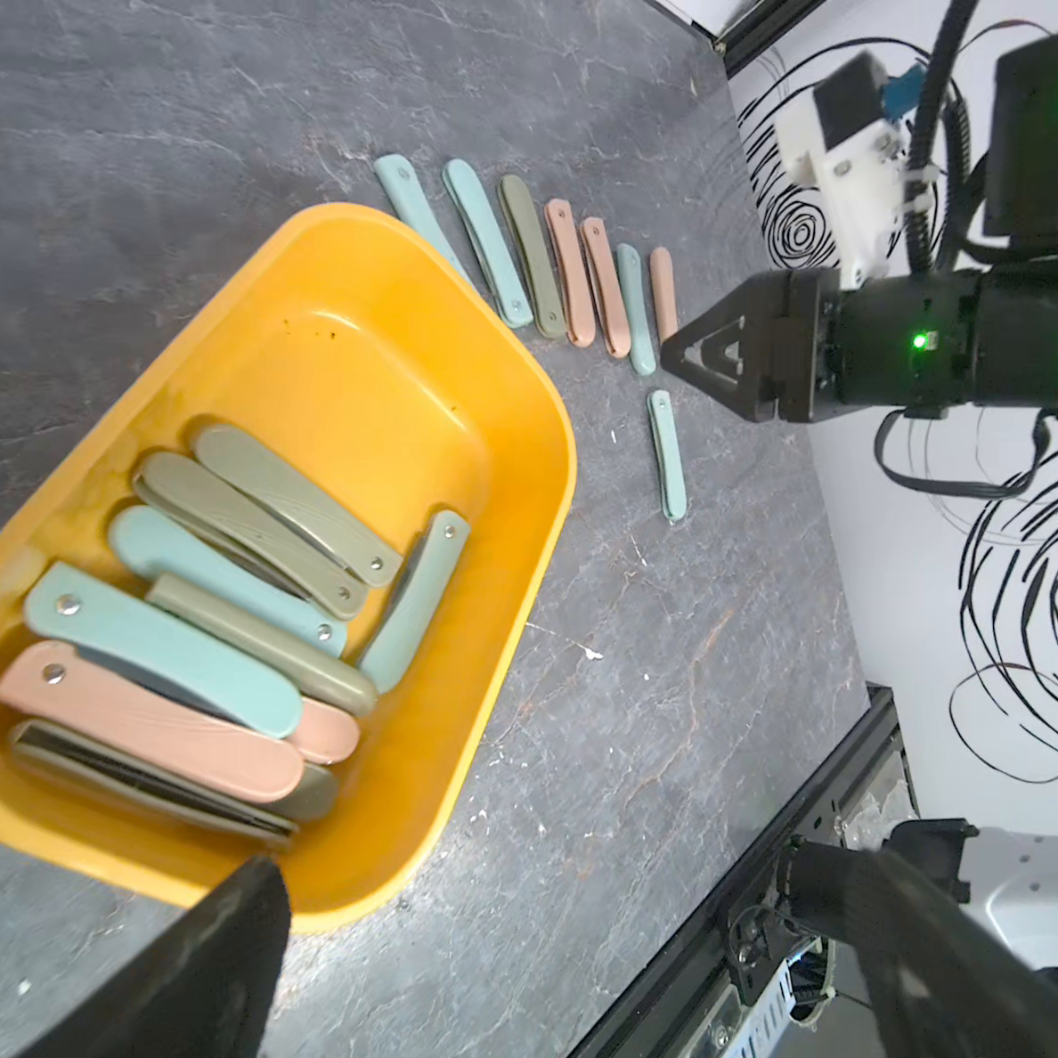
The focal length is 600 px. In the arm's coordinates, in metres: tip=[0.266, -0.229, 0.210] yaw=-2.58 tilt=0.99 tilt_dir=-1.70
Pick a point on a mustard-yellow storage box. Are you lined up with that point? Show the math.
Mustard-yellow storage box: at (356, 387)
Where the gripper would land if lowered straight down: (229, 774)
Gap right in the picture: about 0.044 m
Gap up in the picture: about 0.168 m
Picture right, in the arm's axes = (cos(yaw), sin(yaw)) = (cos(-2.58), sin(-2.58)) = (-0.846, -0.533)
Picture up, in the arm's axes = (-sin(yaw), cos(yaw)) = (0.533, -0.846)
Move = gap right * picture right + gap up * picture up = 0.044 * (-0.846, -0.533) + 0.168 * (0.533, -0.846) = (0.052, -0.166) m
Goal = tip + move = (0.266, -0.229) + (0.052, -0.166) = (0.318, -0.395) m
Length of the move = sqrt(0.052^2 + (-0.166)^2) = 0.174 m
Lined up (within 0.02 m)? 0.174 >= 0.02, so no
